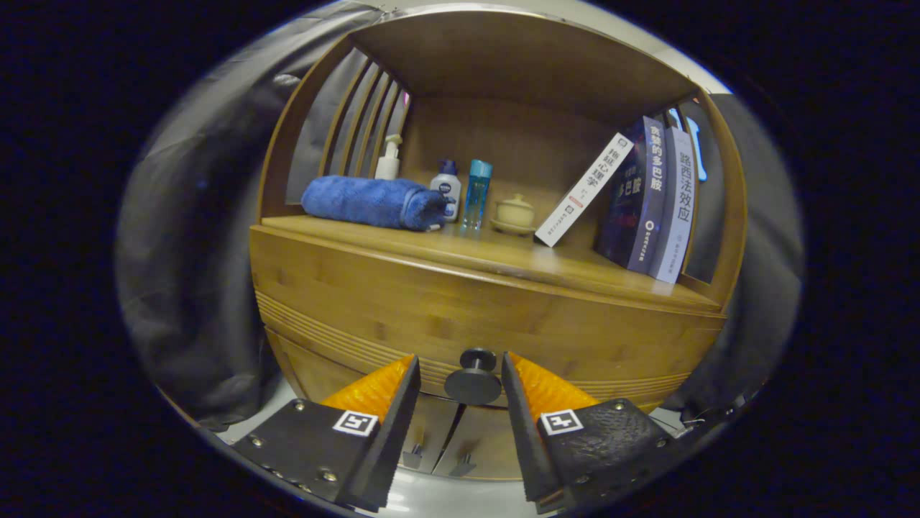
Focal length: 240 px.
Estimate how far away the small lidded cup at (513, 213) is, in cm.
41.2
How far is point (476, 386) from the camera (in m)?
0.124
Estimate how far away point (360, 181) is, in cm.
23.1
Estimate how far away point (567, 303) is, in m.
0.152
